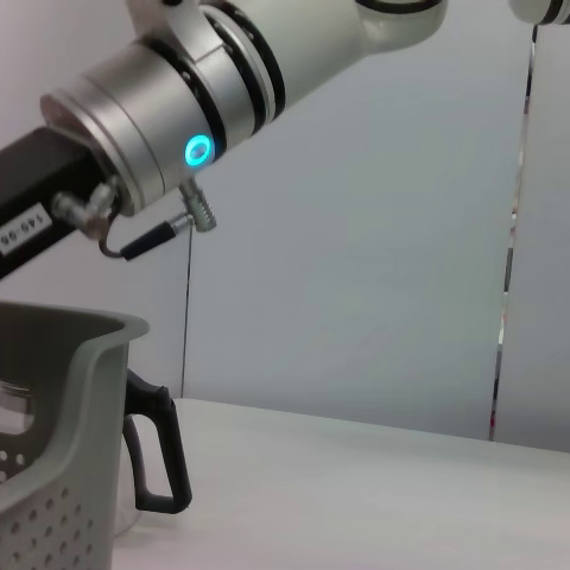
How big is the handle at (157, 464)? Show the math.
Physical size ≈ 10.1 cm
Edge pixels: (143, 380), (166, 514)
Apparent size = √((166 - 143)² + (514 - 380)²) = 136 px
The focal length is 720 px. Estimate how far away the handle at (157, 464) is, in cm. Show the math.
Distance from the camera = focal length · physical size / apparent size = 720 · 10.1 / 136 = 53.5 cm
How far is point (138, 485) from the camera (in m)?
0.54
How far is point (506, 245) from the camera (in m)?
0.84
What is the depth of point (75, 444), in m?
0.25
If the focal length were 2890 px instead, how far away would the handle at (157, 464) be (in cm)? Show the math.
Distance from the camera = focal length · physical size / apparent size = 2890 · 10.1 / 136 = 214.6 cm
